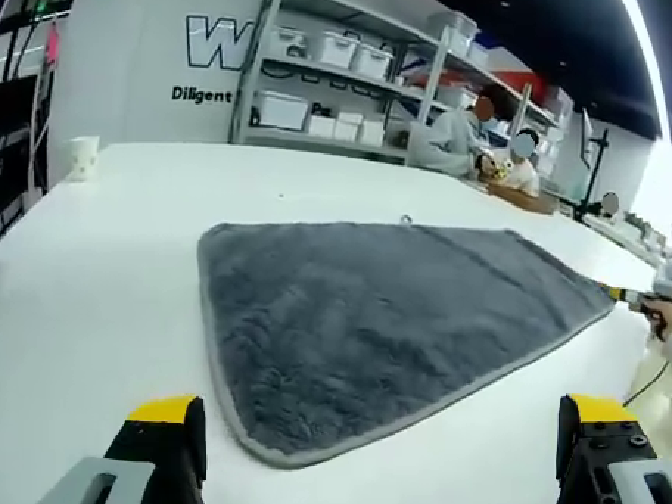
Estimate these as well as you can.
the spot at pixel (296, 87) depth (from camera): 250 cm.
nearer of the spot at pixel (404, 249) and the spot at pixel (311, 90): The spot at pixel (404, 249).
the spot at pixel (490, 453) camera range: 16 cm.
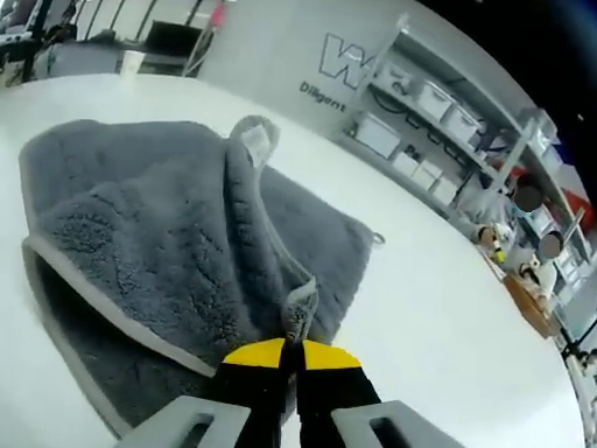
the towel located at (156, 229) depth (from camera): 14 cm.
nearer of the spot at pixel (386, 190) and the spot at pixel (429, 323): The spot at pixel (429, 323).
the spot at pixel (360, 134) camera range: 209 cm.
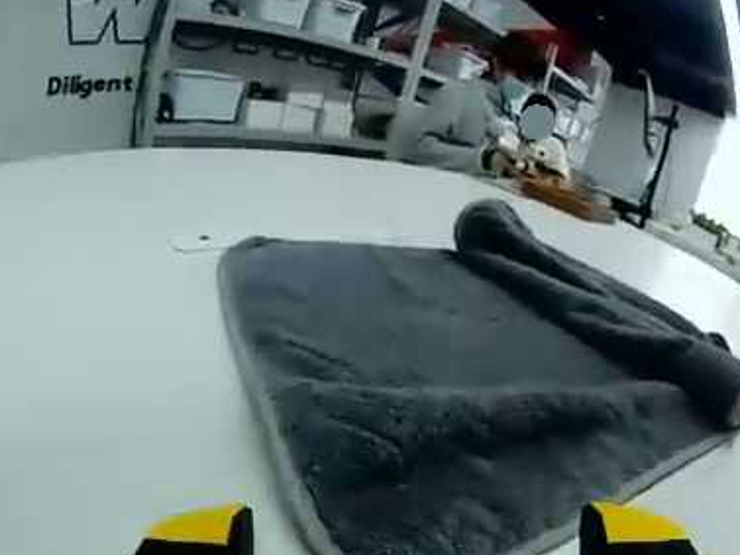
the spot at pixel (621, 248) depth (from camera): 88 cm.
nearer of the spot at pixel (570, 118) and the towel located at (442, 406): The towel located at (442, 406).
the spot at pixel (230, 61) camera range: 223 cm.
